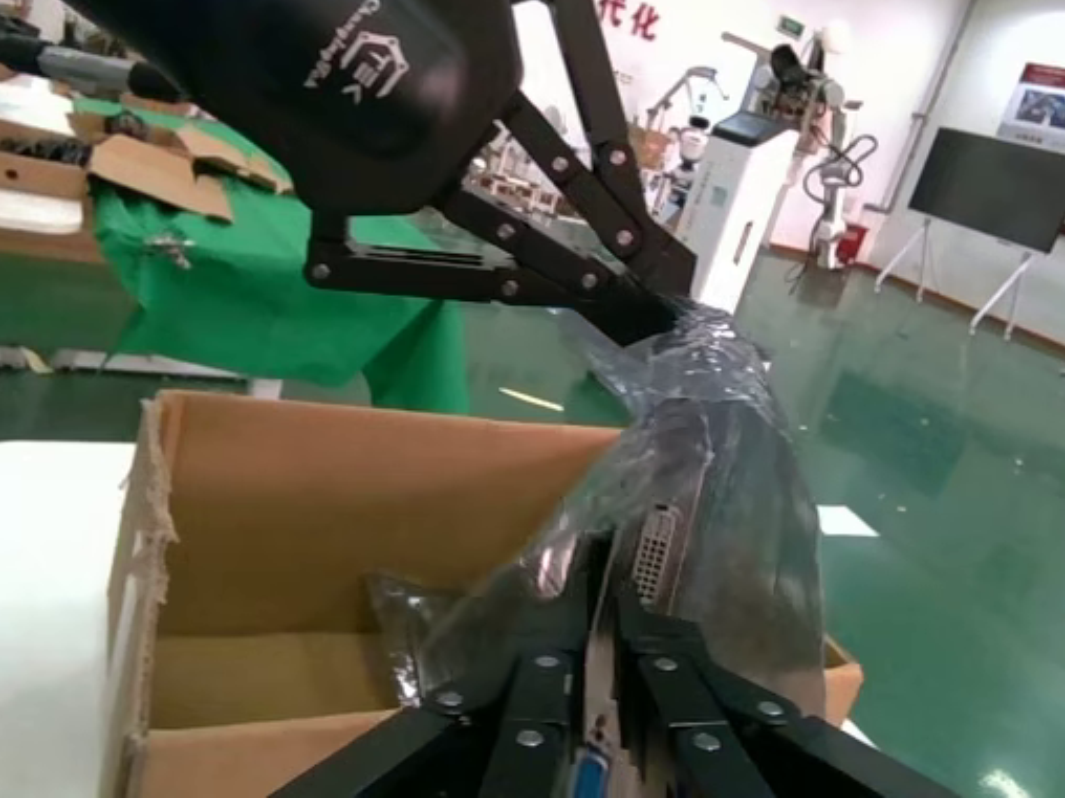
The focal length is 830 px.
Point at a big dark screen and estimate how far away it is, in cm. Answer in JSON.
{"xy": [996, 187], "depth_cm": 615.0}
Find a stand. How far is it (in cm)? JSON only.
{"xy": [774, 147], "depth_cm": 302.4}
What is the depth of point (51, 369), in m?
2.19
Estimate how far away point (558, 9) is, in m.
0.22
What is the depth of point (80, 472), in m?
0.63
